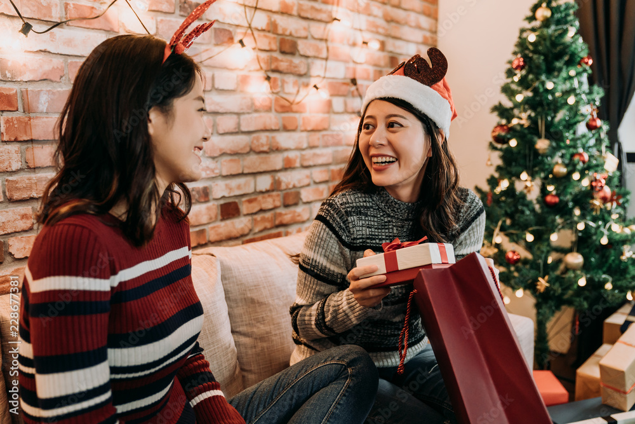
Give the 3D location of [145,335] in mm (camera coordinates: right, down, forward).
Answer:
(-321, 229, 813)

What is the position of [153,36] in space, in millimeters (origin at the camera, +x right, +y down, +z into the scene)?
(-327, -350, 871)

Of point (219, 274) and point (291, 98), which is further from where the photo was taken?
point (291, 98)

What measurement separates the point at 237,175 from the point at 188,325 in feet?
3.79

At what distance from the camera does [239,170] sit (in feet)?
6.61

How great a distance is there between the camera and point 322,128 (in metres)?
2.42

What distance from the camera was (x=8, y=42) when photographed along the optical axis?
127cm

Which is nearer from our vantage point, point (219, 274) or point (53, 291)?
point (53, 291)

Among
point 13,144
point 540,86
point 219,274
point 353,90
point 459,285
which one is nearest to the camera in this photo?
point 459,285

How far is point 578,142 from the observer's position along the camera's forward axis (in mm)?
2156

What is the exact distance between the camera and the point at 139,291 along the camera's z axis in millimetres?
823

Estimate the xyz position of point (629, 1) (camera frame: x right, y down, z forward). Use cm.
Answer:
(174, -117, 243)

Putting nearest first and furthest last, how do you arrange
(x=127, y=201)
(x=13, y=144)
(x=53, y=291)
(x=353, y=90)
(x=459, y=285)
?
(x=53, y=291), (x=127, y=201), (x=459, y=285), (x=13, y=144), (x=353, y=90)

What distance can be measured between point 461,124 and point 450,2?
872mm

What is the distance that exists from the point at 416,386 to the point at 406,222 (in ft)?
1.68

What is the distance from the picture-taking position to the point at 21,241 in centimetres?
136

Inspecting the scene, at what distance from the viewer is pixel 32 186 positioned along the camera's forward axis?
1.37 m

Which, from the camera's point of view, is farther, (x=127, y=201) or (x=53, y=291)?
(x=127, y=201)

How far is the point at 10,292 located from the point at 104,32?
35.7 inches

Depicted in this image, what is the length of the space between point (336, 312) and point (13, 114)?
1.12 m

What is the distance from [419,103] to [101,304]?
103cm

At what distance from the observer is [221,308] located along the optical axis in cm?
151

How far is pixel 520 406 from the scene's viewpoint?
0.90 metres
